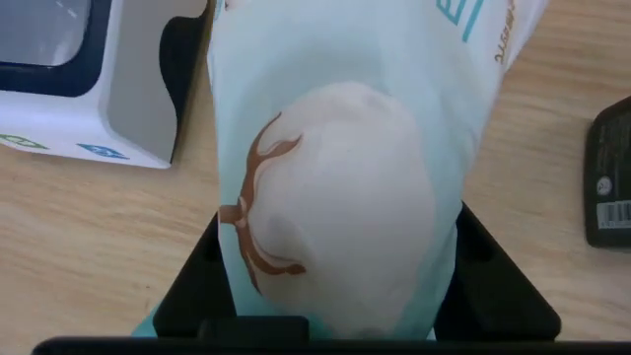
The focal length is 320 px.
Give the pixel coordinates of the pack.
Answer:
(335, 187)

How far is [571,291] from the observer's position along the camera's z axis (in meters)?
0.152

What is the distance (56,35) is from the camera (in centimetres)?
13.4

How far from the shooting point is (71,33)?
0.434ft

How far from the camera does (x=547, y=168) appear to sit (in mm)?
163

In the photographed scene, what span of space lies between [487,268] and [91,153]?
0.182 m

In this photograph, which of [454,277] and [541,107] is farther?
[541,107]

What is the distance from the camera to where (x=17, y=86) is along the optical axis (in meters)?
0.130

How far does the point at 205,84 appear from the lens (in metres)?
0.189

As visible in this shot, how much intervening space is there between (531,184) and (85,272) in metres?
0.240

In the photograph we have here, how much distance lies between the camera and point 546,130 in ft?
0.545

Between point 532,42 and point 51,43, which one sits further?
point 532,42

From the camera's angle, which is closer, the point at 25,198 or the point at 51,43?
the point at 51,43

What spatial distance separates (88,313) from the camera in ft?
0.569

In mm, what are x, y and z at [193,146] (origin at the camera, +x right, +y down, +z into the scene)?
(-67, -17, 183)

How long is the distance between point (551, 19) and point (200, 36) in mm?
196

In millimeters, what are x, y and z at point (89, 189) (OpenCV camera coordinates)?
(-129, 8, 186)

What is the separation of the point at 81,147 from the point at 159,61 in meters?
0.056
